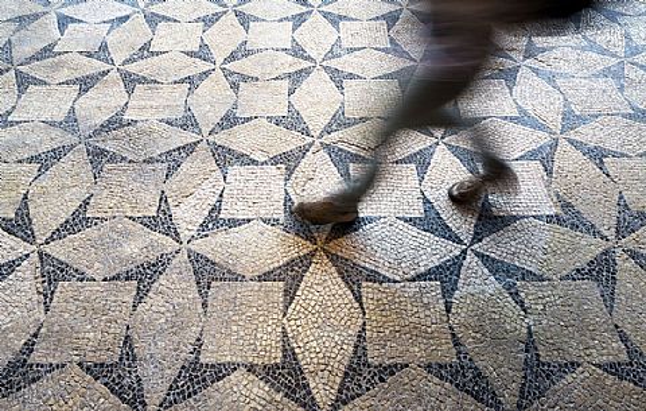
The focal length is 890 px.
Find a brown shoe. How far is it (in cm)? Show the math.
Position in the image: (327, 210)
Endpoints: (292, 210), (357, 210)
Apparent size = 357 - 292 = 65 px
True size ≈ 26.0 cm
Depth = focal length * true size / apparent size = 890 * 26.0 / 65 = 356.0 cm
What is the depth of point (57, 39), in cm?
472.5
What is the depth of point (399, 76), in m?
4.463
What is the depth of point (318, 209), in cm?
359.4
